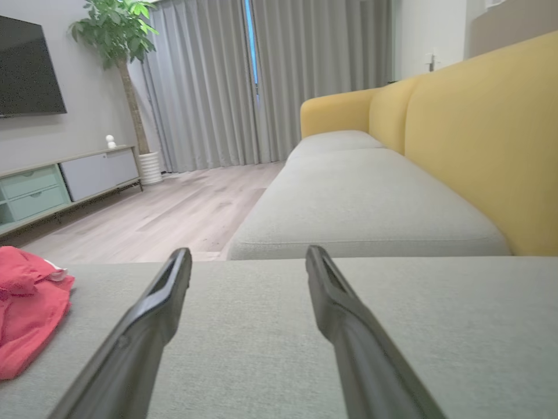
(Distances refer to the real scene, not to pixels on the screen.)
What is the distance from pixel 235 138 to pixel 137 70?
1.506 metres

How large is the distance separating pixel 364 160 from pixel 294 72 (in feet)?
8.652

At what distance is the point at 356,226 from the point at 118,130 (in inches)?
132.41

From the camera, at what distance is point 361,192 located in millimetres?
771

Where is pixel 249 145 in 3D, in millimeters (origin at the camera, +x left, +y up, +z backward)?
(386, 825, -3765)

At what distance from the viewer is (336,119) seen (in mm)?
2693

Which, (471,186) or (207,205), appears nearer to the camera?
(471,186)

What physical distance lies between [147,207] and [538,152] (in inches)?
93.06

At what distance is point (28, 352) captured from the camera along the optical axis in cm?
25.6

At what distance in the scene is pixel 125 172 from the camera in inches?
107.93

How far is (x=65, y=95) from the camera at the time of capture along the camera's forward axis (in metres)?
2.481

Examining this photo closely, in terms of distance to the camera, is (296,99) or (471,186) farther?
(296,99)

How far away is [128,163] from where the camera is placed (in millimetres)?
2789

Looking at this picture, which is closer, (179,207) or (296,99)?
(179,207)

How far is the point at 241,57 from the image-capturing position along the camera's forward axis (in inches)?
137.21

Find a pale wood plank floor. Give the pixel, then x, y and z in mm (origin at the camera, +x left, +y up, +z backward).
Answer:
[163,215], at (865, -44, -2065)

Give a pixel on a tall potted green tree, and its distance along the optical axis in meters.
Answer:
(121, 41), 2.842 meters

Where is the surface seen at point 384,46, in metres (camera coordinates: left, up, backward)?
(-1.096, 1.708, -3.267)

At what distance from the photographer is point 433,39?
1.989 meters
